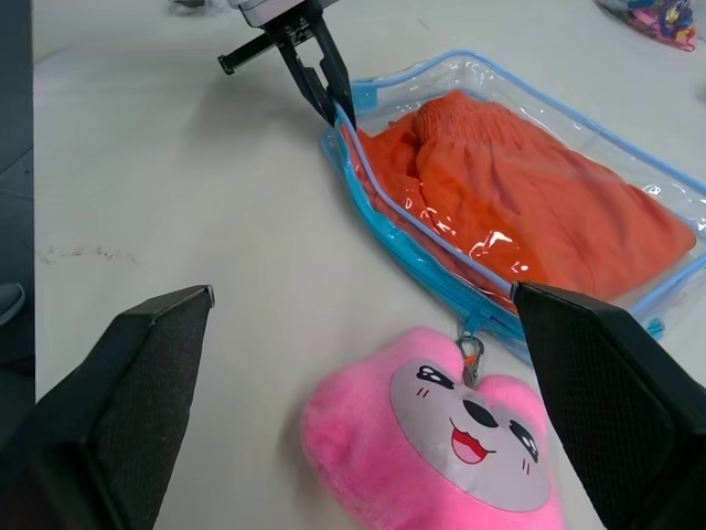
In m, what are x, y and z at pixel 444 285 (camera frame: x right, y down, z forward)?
(0.053, 0.012, 0.238)

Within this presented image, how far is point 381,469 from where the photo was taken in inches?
5.56

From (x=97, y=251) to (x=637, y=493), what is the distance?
256mm

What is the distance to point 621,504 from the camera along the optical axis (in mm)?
65

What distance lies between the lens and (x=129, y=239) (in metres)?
0.248

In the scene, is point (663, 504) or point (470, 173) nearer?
point (663, 504)

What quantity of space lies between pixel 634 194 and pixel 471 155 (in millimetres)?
116

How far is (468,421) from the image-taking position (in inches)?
5.90

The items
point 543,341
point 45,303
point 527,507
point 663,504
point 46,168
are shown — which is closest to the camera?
point 663,504

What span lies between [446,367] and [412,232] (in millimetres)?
93

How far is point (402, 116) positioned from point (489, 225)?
0.131 meters

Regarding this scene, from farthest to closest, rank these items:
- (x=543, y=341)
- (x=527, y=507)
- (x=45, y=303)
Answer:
1. (x=45, y=303)
2. (x=527, y=507)
3. (x=543, y=341)

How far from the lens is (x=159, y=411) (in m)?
0.072

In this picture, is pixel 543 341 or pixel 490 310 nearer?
pixel 543 341

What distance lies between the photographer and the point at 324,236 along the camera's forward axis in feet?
0.865

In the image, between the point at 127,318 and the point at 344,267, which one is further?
the point at 344,267

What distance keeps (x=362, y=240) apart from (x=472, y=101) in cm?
16.4

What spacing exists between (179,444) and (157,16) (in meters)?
0.474

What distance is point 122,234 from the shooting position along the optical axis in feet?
0.819

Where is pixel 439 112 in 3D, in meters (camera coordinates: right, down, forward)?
(0.069, -0.112, 0.322)

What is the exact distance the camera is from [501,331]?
0.226 meters

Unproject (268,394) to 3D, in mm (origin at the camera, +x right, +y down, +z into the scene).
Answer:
(-35, 59, 196)

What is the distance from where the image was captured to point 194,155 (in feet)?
0.989
